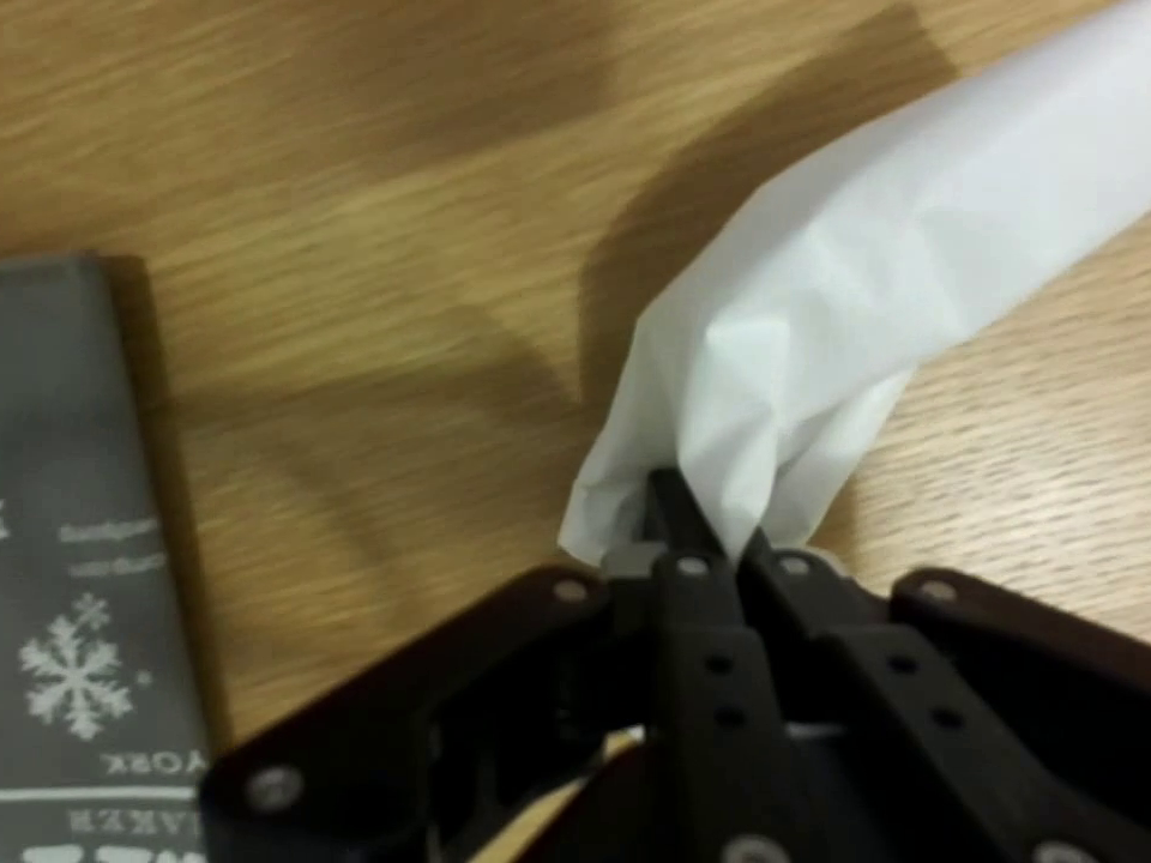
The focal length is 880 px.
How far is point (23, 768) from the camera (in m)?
0.172
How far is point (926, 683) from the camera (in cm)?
9.4
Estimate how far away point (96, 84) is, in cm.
16.8
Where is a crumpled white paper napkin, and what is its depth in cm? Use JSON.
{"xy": [832, 282], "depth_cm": 13.0}
